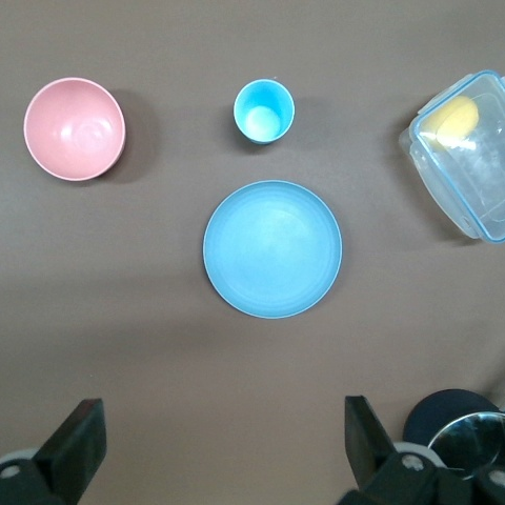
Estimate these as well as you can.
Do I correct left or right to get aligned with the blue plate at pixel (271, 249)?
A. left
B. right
B.
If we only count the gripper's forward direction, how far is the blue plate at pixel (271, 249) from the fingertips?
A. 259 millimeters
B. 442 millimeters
B.
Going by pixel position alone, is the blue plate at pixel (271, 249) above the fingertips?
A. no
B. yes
B.
